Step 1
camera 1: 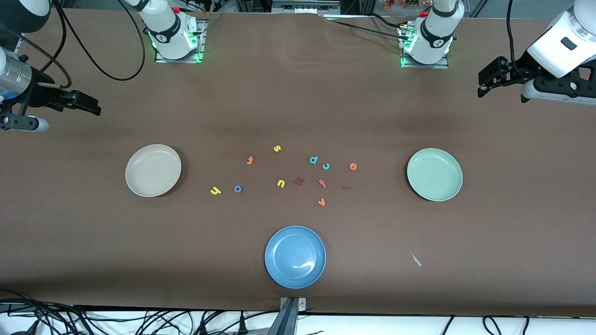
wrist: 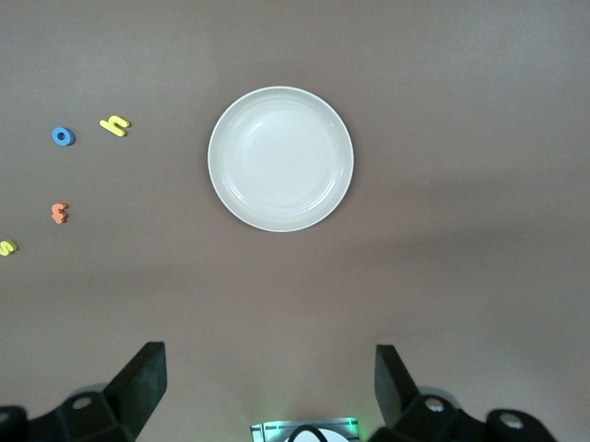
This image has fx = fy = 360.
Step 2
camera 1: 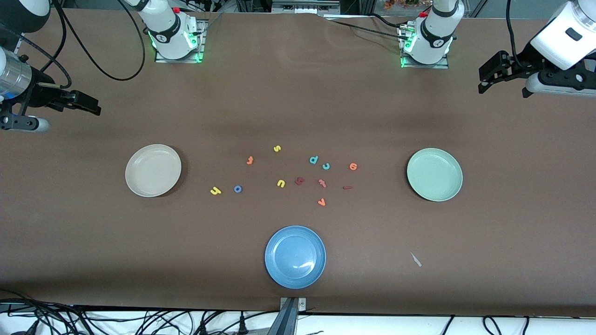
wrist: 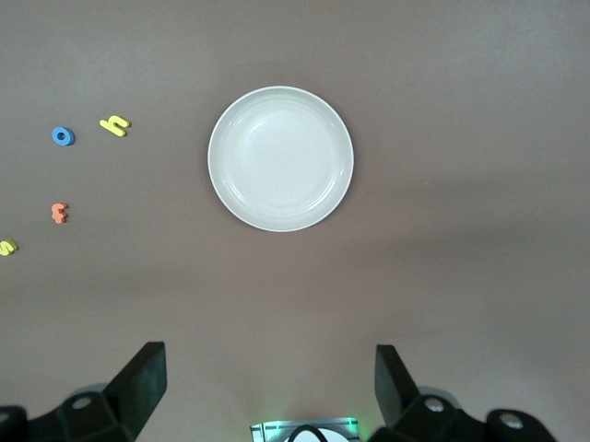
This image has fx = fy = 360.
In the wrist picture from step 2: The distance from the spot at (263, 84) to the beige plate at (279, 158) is 0.102 m.
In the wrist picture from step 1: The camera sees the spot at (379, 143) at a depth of 0.502 m.
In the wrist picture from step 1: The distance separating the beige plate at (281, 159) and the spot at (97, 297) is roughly 0.375 m.
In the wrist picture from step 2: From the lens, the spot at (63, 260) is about 0.555 m away.
